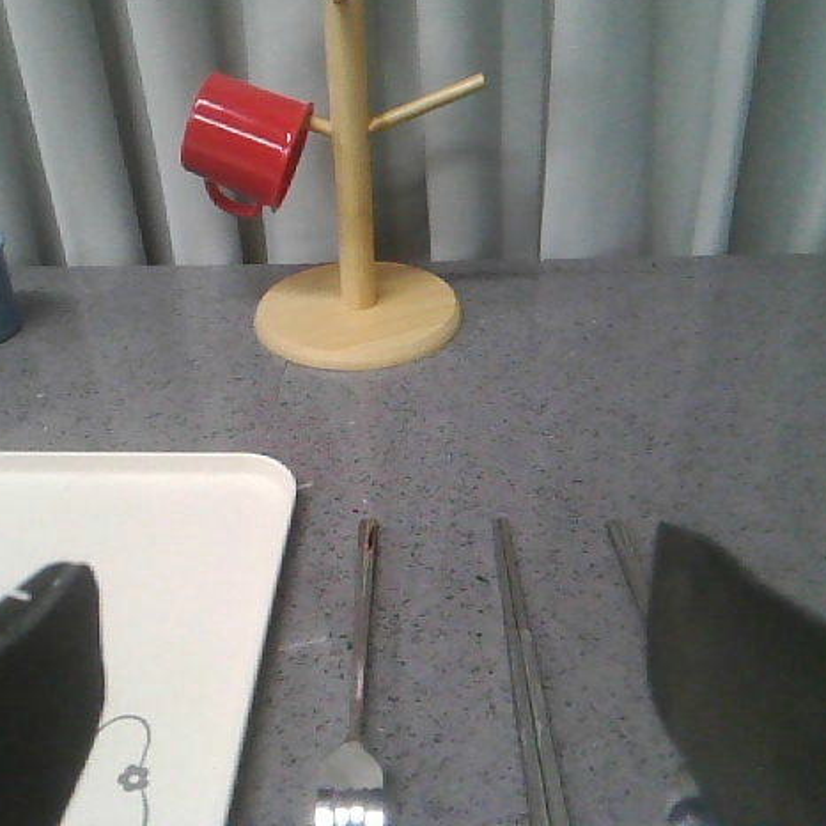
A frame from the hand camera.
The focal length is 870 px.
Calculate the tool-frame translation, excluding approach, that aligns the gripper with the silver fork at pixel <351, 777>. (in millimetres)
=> 8 mm to the left and 184 mm down
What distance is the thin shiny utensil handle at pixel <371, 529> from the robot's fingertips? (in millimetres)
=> 328 mm
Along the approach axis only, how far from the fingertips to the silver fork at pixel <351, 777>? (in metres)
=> 0.16 m
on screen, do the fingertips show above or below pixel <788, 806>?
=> above
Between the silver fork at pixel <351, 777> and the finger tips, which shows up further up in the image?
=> the finger tips
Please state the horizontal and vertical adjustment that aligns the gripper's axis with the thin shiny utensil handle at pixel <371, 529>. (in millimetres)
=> 1 mm to the left and 155 mm down
